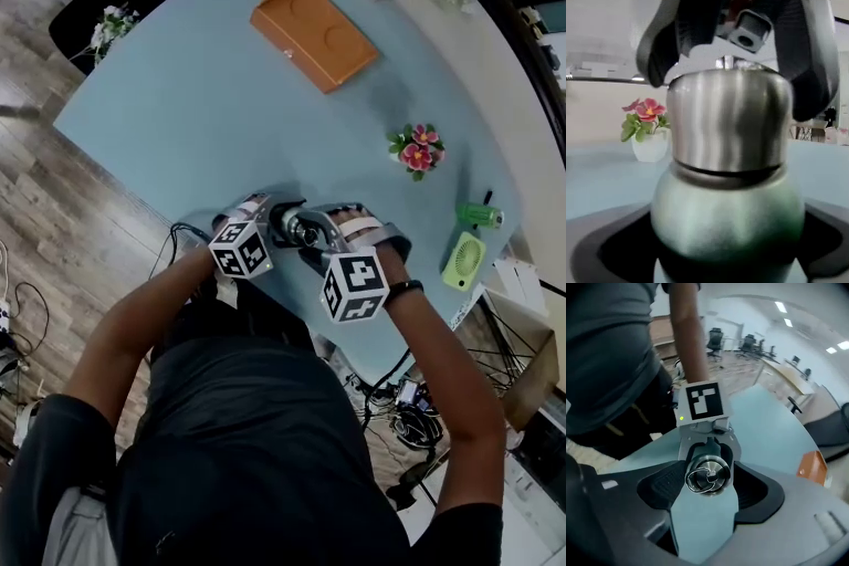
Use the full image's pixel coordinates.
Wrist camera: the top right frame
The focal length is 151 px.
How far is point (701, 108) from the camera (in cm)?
6.3
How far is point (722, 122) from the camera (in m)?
0.062
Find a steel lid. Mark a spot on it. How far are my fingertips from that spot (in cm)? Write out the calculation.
Where the fingertips would meet: at (730, 200), depth ≈ 11.0 cm
Steel lid: at (728, 120), depth ≈ 6.2 cm
Ahead = object depth − fingertip depth = 6.2 − 11.0 = -4.8 cm
Right of the fingertips ≈ -0.5 cm
Down from the fingertips ≈ -5.7 cm
Total distance = √(ahead² + right² + down²) = √((-4.8)² + (-0.5)² + (-5.7)²) = 7.5 cm
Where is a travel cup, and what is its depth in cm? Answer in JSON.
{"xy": [726, 210], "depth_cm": 6.4}
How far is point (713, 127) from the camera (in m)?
0.064
